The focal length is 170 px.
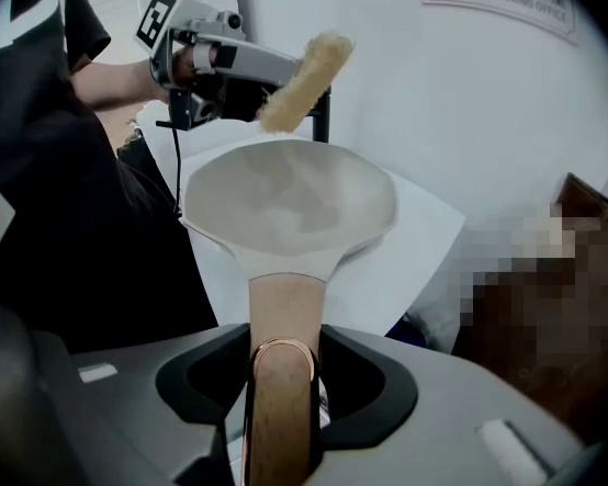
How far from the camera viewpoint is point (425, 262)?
0.226 metres

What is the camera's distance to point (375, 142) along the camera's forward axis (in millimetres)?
367

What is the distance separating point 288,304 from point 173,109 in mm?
226

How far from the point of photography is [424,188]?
1.075ft

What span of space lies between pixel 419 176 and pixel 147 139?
814 mm

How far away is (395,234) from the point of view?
0.851ft

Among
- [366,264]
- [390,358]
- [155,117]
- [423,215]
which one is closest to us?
[390,358]

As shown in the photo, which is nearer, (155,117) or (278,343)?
(278,343)

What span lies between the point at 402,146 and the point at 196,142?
0.645 metres

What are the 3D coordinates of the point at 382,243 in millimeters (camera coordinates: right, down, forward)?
(123, 0, 250)

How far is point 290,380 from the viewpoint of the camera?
2.68 inches

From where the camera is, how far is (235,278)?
210mm

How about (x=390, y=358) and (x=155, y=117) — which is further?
(x=155, y=117)

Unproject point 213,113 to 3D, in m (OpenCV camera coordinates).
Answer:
(-0.105, -0.158, 0.153)

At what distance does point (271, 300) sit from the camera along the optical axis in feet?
0.286

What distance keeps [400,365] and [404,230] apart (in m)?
0.263

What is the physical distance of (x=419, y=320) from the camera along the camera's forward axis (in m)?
0.471

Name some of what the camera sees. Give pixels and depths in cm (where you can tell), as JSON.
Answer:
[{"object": "bowl", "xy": [288, 206]}, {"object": "scrubber", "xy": [304, 70]}, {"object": "handle", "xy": [285, 305], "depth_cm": 8.7}]
